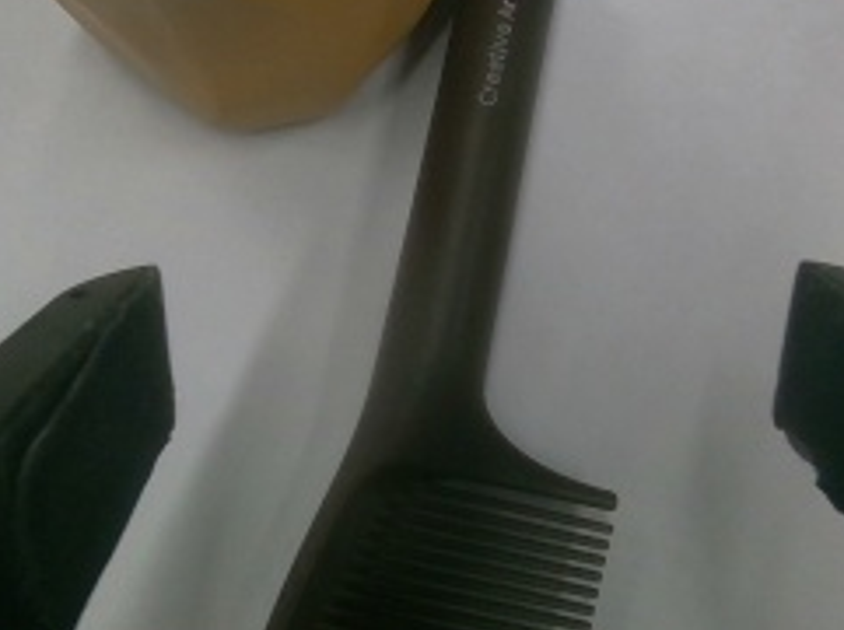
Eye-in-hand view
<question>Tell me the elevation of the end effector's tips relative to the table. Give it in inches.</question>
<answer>1.2</answer>
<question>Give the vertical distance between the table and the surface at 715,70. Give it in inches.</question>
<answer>0.0</answer>
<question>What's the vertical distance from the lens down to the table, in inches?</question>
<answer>5.5</answer>
